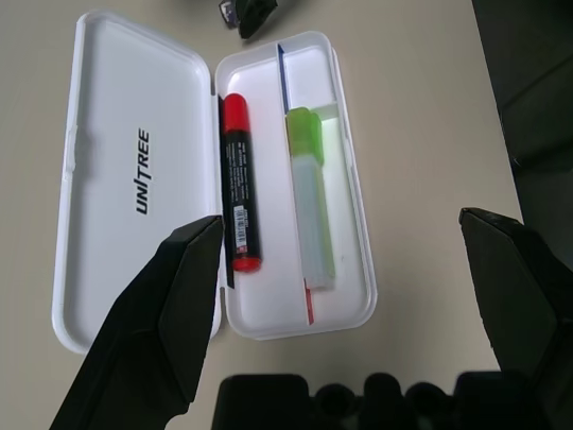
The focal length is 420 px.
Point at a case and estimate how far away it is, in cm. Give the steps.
Pixel: (141, 165)
Endpoints: (62, 182), (358, 182)
Apparent size = 358 - 62 = 296 px
Actual size ≈ 16.1 cm
Distance from the camera = focal length × actual size / apparent size = 420 × 16.1 / 296 = 22.8 cm
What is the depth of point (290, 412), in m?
0.059
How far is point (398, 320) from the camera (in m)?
0.231
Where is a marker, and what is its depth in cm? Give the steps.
Pixel: (242, 209)
Endpoints: (228, 184), (253, 182)
Apparent size = √((253 - 228)² + (184 - 182)²) = 25 px
Actual size ≈ 1.6 cm
Distance from the camera = focal length × actual size / apparent size = 420 × 1.6 / 25 = 26.9 cm
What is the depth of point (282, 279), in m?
0.252
